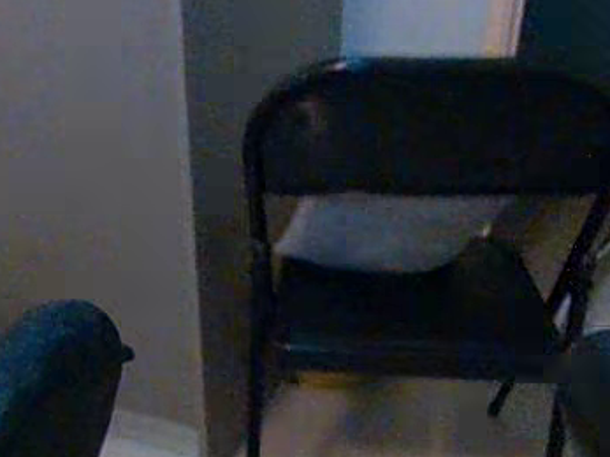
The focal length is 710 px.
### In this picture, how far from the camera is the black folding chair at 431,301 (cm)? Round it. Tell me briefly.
Looks like 94 cm.

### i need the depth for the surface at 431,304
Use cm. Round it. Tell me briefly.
It's roughly 93 cm from the lens.

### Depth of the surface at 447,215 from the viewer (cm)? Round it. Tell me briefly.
Roughly 92 cm from the viewpoint.

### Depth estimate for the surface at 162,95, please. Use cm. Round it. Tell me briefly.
It's about 93 cm away.

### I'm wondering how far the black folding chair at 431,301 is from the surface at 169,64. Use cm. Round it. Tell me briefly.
About 45 cm.

